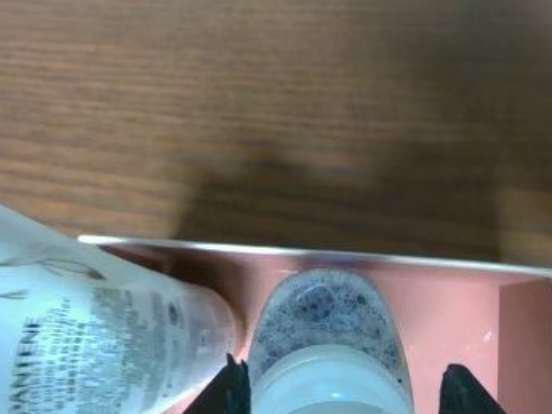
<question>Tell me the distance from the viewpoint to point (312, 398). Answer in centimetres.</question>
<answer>From the viewpoint of this photo, point (312, 398) is 9.1 centimetres away.</answer>
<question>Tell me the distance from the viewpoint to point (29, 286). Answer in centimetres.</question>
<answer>From the viewpoint of this photo, point (29, 286) is 12.1 centimetres away.</answer>
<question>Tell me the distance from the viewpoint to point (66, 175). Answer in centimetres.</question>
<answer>From the viewpoint of this photo, point (66, 175) is 31.8 centimetres away.</answer>
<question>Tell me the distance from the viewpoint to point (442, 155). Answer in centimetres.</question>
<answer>From the viewpoint of this photo, point (442, 155) is 29.1 centimetres away.</answer>
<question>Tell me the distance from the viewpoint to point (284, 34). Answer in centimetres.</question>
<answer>From the viewpoint of this photo, point (284, 34) is 32.0 centimetres away.</answer>
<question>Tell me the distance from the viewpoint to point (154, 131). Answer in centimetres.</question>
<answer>From the viewpoint of this photo, point (154, 131) is 31.7 centimetres away.</answer>
